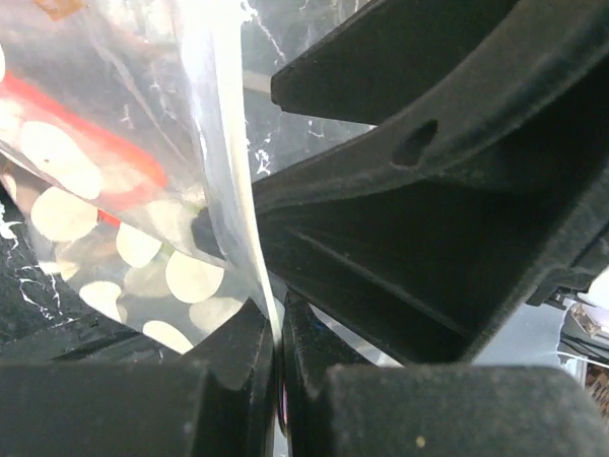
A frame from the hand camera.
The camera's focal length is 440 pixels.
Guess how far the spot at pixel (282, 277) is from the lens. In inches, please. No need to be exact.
It's 5 in away.
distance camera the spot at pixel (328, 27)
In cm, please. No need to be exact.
Somewhere near 37 cm.
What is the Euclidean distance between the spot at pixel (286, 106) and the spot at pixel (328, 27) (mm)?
The distance is about 232 mm.
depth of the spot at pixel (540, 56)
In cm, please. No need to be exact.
It's 5 cm away.
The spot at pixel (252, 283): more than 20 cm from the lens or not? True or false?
false
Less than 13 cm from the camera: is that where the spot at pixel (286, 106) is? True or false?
false
